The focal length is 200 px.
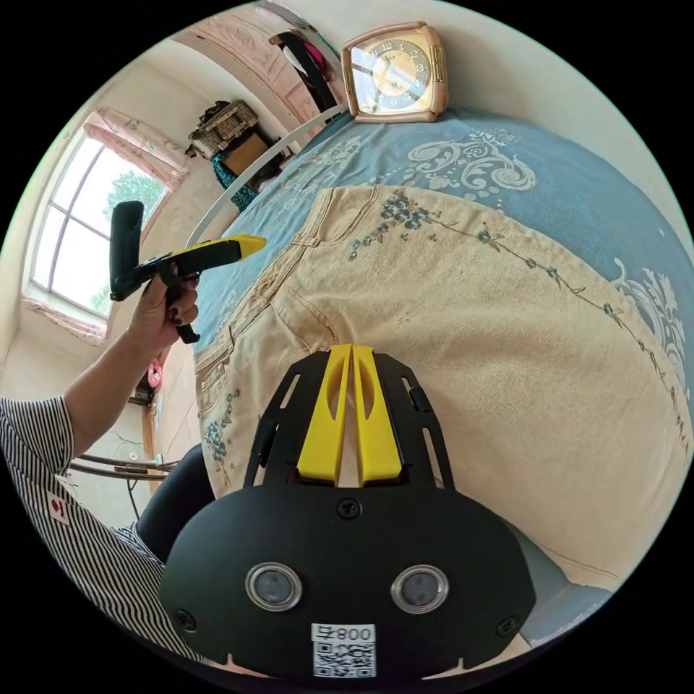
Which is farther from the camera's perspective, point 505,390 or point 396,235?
point 396,235

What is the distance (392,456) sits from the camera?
64 millimetres

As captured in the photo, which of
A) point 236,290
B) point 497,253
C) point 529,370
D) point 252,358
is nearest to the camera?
point 529,370

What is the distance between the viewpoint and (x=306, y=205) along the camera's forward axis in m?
0.371

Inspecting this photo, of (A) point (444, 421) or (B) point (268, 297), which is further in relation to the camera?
(B) point (268, 297)

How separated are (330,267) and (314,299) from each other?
0.174 feet

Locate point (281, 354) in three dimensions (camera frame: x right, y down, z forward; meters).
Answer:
(-0.086, 0.002, 0.248)

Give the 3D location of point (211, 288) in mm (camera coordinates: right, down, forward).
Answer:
(-385, -179, 473)

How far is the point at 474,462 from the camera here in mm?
126

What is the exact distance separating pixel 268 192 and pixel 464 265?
680 millimetres

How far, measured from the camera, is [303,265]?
29.4cm

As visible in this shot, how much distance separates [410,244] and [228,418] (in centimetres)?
34.1

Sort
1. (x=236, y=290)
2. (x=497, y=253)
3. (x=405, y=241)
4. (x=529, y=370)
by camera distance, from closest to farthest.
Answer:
1. (x=529, y=370)
2. (x=497, y=253)
3. (x=405, y=241)
4. (x=236, y=290)

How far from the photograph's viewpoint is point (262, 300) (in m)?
0.314

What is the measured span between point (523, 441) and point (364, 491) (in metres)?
0.148

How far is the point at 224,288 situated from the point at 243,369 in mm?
280

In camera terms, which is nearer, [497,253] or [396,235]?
[497,253]

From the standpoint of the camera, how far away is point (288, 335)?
0.255m

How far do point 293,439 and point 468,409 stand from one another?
0.135 meters

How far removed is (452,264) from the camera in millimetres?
185

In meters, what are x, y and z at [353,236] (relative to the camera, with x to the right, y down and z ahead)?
(0.005, -0.163, 0.256)

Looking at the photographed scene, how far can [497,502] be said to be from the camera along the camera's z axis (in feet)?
0.353

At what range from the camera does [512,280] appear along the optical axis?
15.3 centimetres
